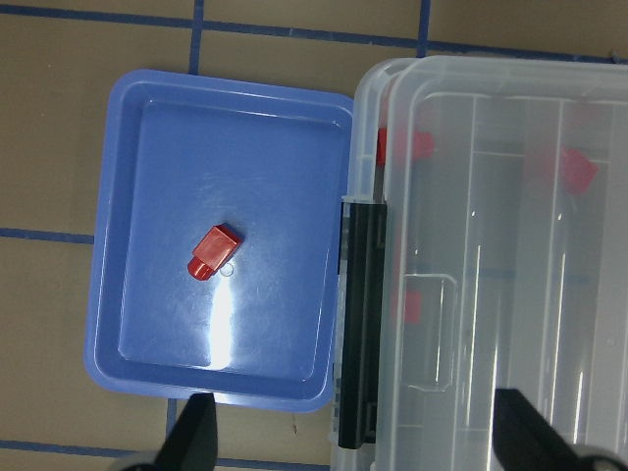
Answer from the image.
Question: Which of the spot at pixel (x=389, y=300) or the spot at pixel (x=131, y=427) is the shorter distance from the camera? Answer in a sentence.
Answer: Between the spot at pixel (x=389, y=300) and the spot at pixel (x=131, y=427), the one more in the foreground is the spot at pixel (x=389, y=300).

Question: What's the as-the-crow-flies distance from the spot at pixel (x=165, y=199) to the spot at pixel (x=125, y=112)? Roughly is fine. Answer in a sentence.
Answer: The distance from the spot at pixel (x=165, y=199) to the spot at pixel (x=125, y=112) is 4 inches.

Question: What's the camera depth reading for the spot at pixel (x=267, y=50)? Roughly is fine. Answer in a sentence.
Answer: Relative to the camera, the spot at pixel (x=267, y=50) sits at a depth of 19 inches.

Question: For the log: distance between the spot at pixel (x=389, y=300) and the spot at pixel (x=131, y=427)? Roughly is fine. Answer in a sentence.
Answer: The distance of the spot at pixel (x=389, y=300) from the spot at pixel (x=131, y=427) is about 14 inches.

